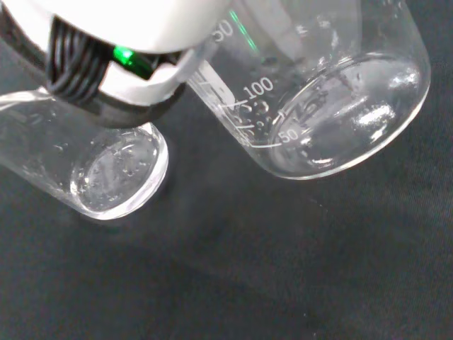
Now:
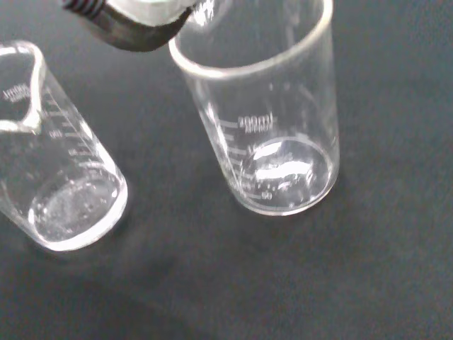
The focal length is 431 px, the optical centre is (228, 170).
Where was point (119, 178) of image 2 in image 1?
[156, 136]
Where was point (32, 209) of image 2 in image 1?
[72, 180]
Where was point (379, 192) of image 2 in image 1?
out of view
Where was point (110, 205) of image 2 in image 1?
[151, 168]
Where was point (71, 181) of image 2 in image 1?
[107, 147]
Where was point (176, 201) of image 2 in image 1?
[221, 156]
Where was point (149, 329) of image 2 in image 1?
[208, 296]
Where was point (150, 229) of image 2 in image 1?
[196, 189]
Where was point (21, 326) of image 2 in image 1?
[78, 301]
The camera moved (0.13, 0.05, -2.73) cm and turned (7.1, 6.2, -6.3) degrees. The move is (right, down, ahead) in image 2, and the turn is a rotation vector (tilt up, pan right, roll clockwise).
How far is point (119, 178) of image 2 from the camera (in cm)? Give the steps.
Match in image 1: (156, 136)
Lens distortion: small
With the camera's turn undone = (156, 136) rotated by (-7.1, -6.2, 6.3) degrees = (109, 179)
Parallax in x = 109 − 119 = -10 px
Pixels from centre = 109 − 228 = -119 px
Depth = (focal length × move right − pixels from centre × move ahead) ÷ parallax = (431 × 0.13 − (-119) × (-2.73)) ÷ (-10) = (56.03 − 324.87) ÷ (-10) = -268.84 ÷ (-10) = 26.9 cm
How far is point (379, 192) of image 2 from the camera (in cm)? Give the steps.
Match in image 1: out of view, so can't triangulate
Estimated depth ≈ 23.2 cm
